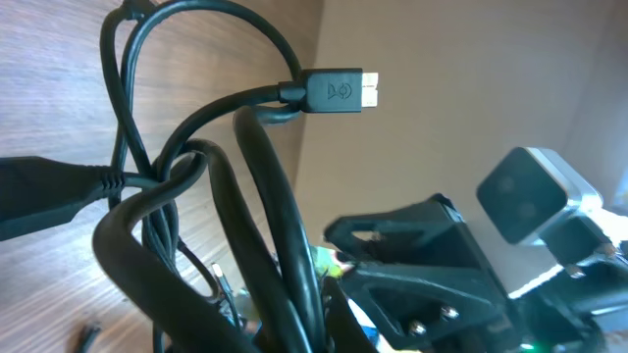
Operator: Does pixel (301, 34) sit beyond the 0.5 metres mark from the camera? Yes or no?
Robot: yes
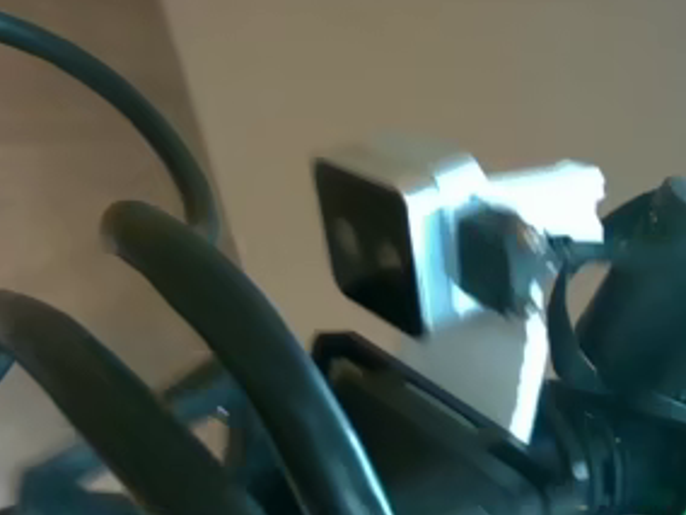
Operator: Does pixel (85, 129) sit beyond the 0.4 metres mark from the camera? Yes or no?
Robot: yes
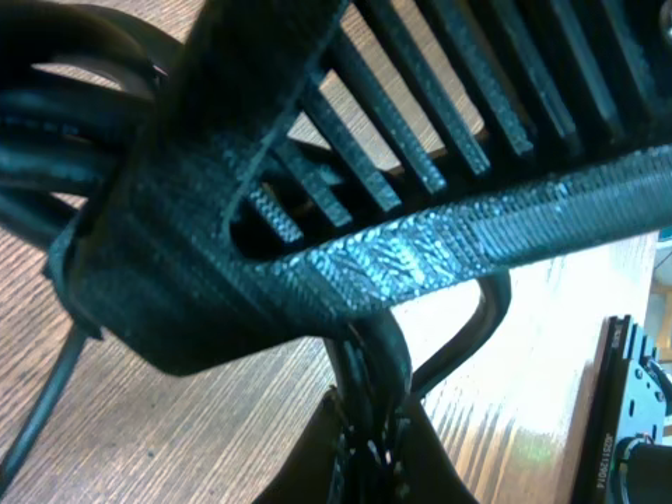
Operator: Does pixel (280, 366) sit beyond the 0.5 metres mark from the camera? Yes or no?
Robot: no
